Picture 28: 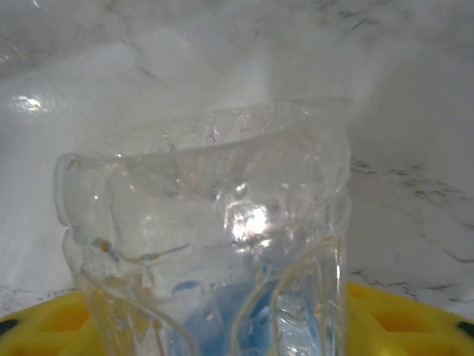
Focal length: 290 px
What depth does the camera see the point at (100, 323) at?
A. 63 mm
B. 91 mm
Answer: A
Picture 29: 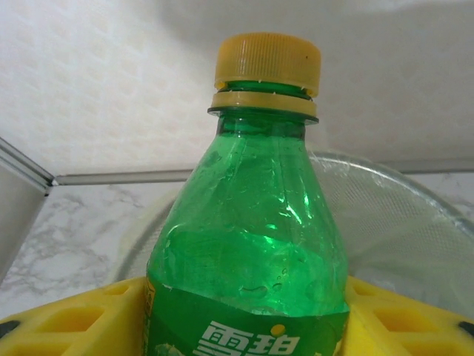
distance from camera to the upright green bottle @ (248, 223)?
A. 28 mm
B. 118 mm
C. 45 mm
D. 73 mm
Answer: D
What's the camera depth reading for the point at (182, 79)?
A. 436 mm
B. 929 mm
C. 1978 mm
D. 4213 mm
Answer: A
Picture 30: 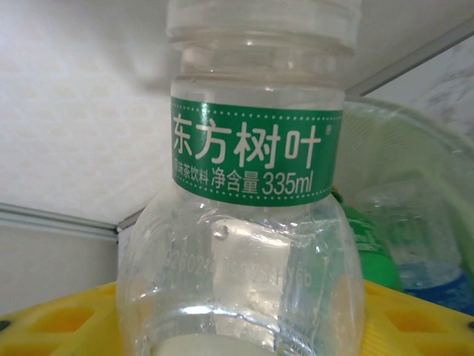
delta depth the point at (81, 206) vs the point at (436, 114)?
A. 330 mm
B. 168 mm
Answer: A
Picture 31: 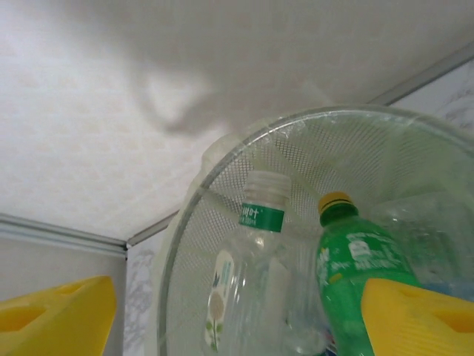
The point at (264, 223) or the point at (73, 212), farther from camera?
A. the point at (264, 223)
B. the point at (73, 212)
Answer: B
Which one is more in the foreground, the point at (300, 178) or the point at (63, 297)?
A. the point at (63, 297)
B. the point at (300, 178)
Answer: A
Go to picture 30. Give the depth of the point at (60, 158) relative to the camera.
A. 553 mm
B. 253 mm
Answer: A
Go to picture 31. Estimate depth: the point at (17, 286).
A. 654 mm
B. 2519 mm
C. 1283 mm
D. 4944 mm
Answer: A
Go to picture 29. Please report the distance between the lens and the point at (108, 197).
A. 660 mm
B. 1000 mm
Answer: A
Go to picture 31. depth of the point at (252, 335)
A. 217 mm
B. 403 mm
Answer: A
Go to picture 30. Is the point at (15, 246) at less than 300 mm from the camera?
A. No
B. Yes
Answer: A
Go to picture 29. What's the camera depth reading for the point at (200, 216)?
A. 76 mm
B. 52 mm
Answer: A
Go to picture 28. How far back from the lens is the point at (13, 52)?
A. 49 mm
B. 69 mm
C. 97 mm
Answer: C
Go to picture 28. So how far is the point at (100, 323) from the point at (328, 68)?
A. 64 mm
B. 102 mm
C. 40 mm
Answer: B
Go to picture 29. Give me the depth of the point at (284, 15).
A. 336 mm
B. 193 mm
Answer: A
